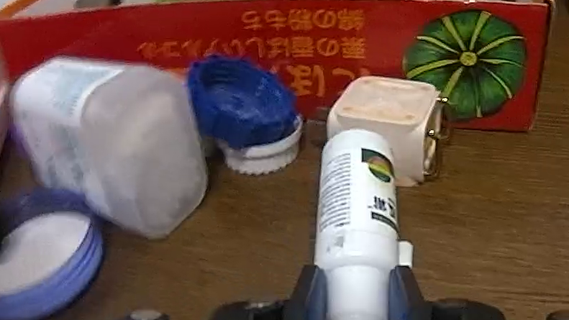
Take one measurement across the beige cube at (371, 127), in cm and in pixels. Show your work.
Physical size: about 4.9 cm
Opposite edges: (326, 120), (438, 139)
Size in pixels = sqrt((438 - 326)^2 + (139 - 120)^2) = 114 px
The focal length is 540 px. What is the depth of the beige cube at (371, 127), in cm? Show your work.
Distance from the camera = focal length * physical size / size in pixels = 540 * 4.9 / 114 = 23.2 cm
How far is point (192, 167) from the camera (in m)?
0.22
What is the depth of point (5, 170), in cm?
25.9
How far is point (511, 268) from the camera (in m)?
0.19
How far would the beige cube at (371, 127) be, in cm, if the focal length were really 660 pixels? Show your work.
Distance from the camera = focal length * physical size / size in pixels = 660 * 4.9 / 114 = 28.4 cm
